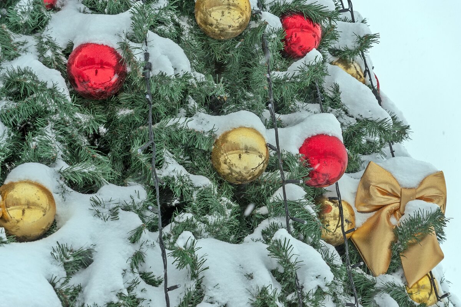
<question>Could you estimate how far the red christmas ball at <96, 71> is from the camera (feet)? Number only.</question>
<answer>4.5</answer>
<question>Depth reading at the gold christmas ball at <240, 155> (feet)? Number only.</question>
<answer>4.7</answer>
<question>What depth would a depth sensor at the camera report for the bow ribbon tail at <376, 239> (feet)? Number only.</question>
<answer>5.3</answer>
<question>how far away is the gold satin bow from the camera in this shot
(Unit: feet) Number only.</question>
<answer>5.3</answer>
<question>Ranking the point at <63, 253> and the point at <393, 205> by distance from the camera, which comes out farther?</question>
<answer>point at <393, 205></answer>
